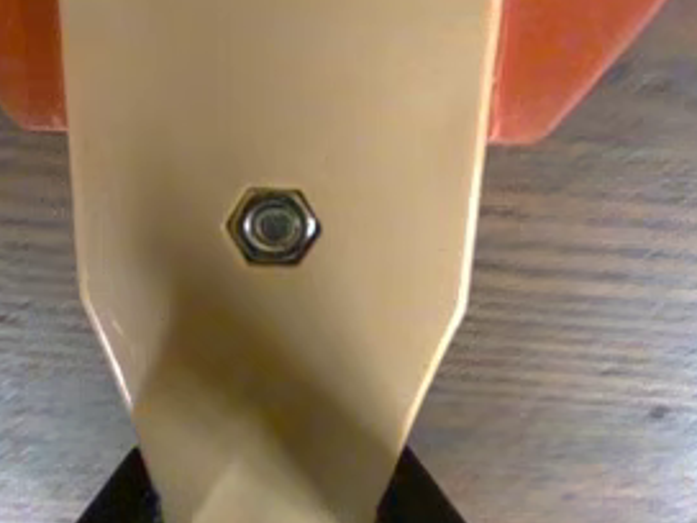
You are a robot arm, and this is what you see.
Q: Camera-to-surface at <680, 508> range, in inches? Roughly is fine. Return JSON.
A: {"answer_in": 4}
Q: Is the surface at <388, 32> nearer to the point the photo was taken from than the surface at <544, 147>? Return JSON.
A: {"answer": true}
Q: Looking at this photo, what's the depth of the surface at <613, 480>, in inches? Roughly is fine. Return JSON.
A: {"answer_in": 4}
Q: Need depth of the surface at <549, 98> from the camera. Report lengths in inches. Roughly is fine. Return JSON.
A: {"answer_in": 3}
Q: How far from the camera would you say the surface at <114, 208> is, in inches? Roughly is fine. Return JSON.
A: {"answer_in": 3}
